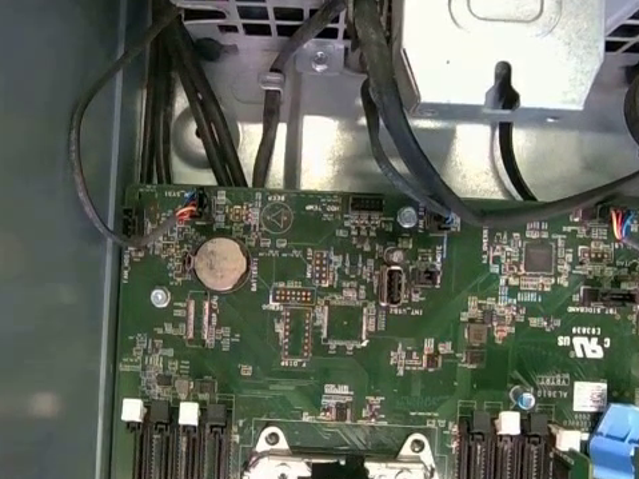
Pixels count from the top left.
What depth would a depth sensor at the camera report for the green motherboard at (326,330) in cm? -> approximately 20.4 cm
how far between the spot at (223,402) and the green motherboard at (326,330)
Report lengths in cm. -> approximately 4.9 cm
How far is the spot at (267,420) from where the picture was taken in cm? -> approximately 20.1 cm
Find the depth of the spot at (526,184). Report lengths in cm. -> approximately 22.1 cm
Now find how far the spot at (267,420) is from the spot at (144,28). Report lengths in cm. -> approximately 16.2 cm
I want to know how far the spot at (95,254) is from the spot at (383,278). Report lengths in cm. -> approximately 10.6 cm
